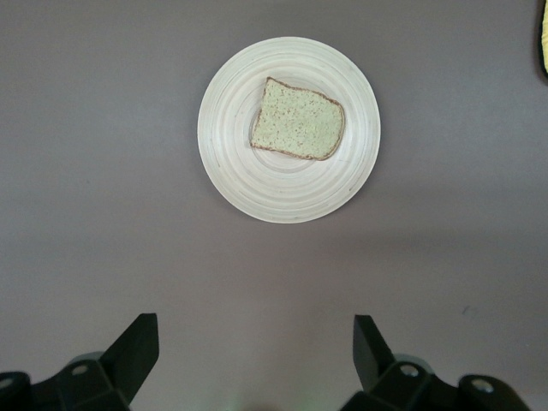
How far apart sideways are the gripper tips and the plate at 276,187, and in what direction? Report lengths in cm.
right: 1.0 cm
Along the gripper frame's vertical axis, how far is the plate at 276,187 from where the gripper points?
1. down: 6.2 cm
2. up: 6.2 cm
2. up: 6.2 cm
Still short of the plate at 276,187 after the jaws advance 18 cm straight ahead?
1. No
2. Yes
2. Yes
